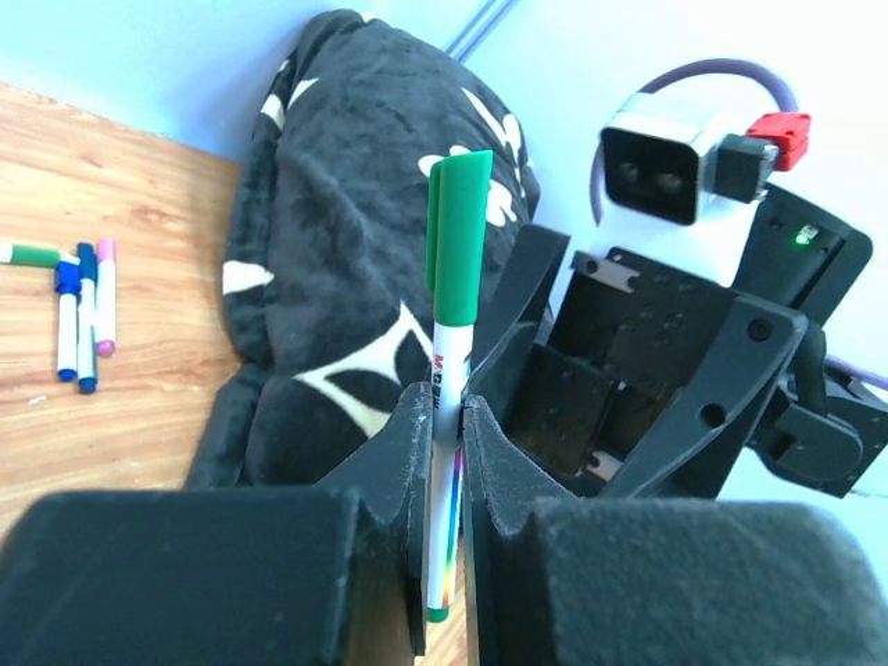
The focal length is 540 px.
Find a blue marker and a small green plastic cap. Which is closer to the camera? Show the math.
Blue marker: pixel (85, 250), depth: about 41.2 cm
Small green plastic cap: pixel (461, 176), depth: about 11.5 cm
Depths: 11.5 < 41.2
Closer: small green plastic cap
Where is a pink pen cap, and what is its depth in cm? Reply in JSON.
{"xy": [106, 290], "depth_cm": 39.9}
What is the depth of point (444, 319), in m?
0.130
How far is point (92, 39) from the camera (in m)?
0.531
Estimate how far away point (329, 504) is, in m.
0.034
